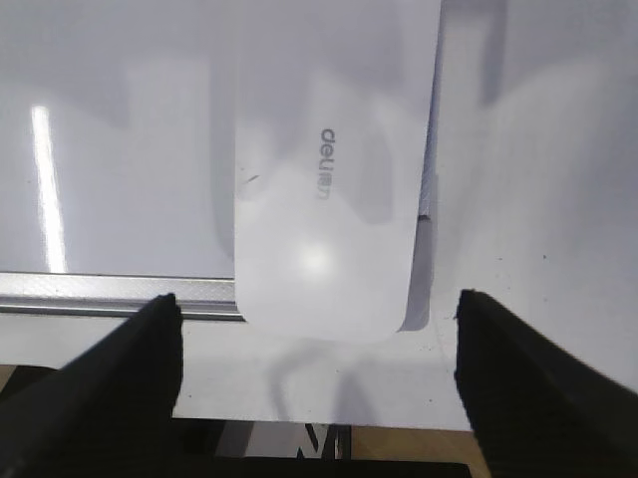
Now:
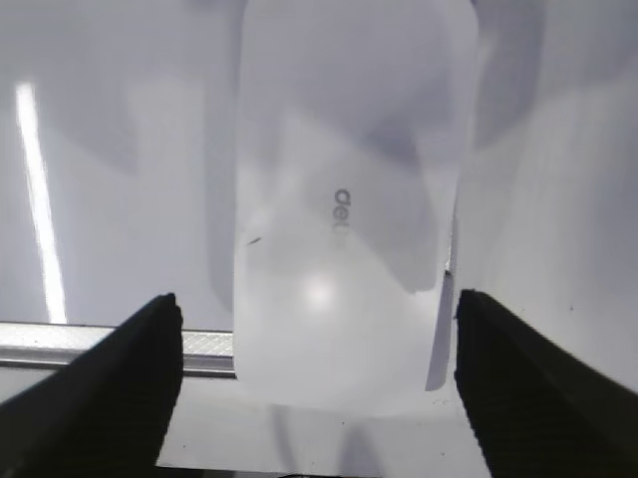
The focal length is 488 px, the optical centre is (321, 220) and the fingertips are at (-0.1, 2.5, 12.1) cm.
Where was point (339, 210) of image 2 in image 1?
[325, 148]
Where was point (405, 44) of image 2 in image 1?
out of view
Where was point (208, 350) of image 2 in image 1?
[213, 296]
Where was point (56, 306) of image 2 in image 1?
[58, 257]
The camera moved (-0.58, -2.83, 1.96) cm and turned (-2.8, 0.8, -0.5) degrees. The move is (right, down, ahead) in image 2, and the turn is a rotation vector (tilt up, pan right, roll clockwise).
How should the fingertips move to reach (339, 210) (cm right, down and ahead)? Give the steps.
Match in image 1: (325, 148)
Lens distortion: small
Corrected for the turn = (325, 148) rotated by (2.8, -0.8, 0.5) degrees = (319, 123)
Disparity in y = 123 - 210 = -87 px
Pixels from centre = 123 - 220 = -97 px
Depth = (focal length · move down - pixels from centre · move ahead) / disparity = (488 · (-2.83) - (-97) · 1.96) / (-87) = (-1381.04 - (-190.12)) / (-87) = -1190.92 / (-87) = 13.7 cm
Right of the camera = (x - centre x) · depth / focal length = (339 - 321) · 13.7 / 488 = 0.5 cm
Down from the camera = (y - centre y) · depth / focal length = (210 - 220) · 13.7 / 488 = -0.3 cm
From the fingertips = (right, down, depth) - fingertips = (0.5, -0.3, 13.7) - (-0.1, 2.5, 12.1) = (0.6, -2.8, 1.6) cm
Between the fingers? no
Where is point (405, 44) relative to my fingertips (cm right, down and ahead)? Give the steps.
Match in image 1: out of view, so can't triangulate
Estimated depth ≈ 13.1 cm
Right of the camera = (x - centre x) · depth / focal length = (405 - 321) · 13.1 / 488 = 2.3 cm
Down from the camera = (y - centre y) · depth / focal length = (44 - 220) · 13.1 / 488 = -4.7 cm
From the fingertips = (right, down, depth) - fingertips = (2.3, -4.7, 13.1) - (-0.1, 2.5, 12.1) = (2.4, -7.2, 1.0) cm
Between the fingers? no
